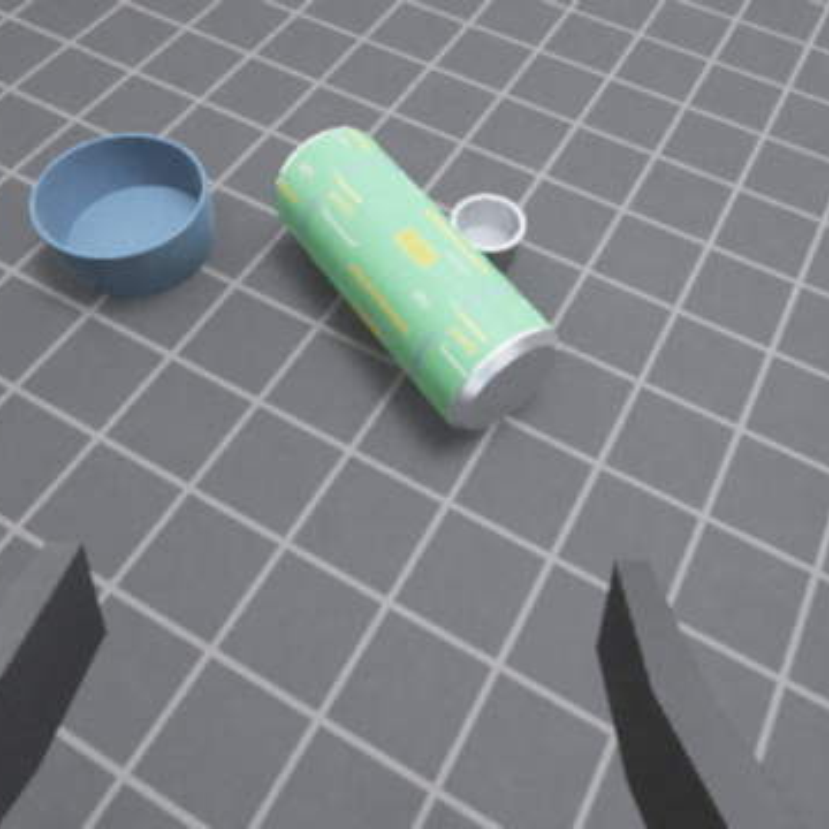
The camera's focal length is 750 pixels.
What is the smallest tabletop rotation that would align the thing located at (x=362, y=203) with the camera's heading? 36°
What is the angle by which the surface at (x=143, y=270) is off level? 86°
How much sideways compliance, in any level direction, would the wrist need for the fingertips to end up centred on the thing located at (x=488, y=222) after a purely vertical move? 208 mm
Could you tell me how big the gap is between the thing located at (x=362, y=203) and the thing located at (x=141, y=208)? 29 mm
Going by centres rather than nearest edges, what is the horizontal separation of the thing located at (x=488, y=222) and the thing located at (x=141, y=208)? 158 mm
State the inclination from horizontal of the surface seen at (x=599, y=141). 0°
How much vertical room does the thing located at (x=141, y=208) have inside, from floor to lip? 27 mm
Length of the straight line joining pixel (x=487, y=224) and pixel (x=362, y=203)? 81 mm
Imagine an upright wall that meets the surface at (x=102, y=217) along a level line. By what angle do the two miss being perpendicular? 0°
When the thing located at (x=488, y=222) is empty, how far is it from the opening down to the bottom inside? 16 mm
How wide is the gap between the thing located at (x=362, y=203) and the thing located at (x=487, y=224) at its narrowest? 7 mm
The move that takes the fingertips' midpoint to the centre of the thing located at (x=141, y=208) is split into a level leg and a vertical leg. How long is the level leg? 236 mm
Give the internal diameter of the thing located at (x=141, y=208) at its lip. 69 mm
